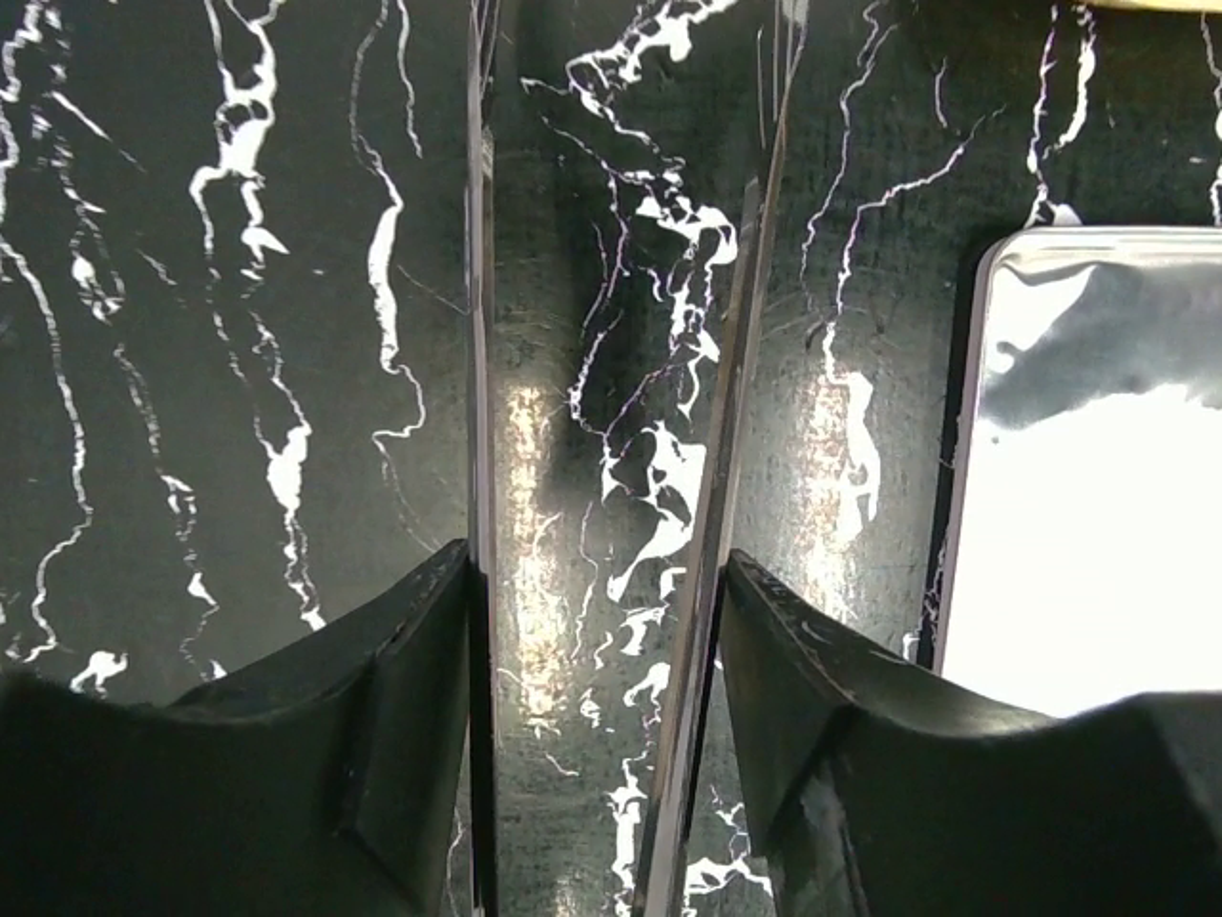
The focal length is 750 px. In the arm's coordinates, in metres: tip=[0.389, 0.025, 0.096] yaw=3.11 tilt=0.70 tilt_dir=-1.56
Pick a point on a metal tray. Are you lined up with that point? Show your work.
Metal tray: at (1079, 602)
Going straight down, the gripper lands at: (616, 482)
Error right in the picture ≈ 0.145 m
Error up in the picture ≈ -0.034 m
Picture right, in the arm's axes = (cos(yaw), sin(yaw)) = (cos(3.11), sin(3.11)) = (-1.000, 0.032)
Picture up, in the arm's axes = (-sin(yaw), cos(yaw)) = (-0.032, -1.000)
Move = error right × picture right + error up × picture up = 0.145 × (-1.000, 0.032) + (-0.034) × (-0.032, -1.000) = (-0.144, 0.039) m
Goal = tip + move = (0.389, 0.025) + (-0.144, 0.039) = (0.245, 0.064) m
Length of the move = √((-0.144)² + 0.039²) = 0.149 m
Lined up (within 0.02 m)? 0.149 ≥ 0.02, so no
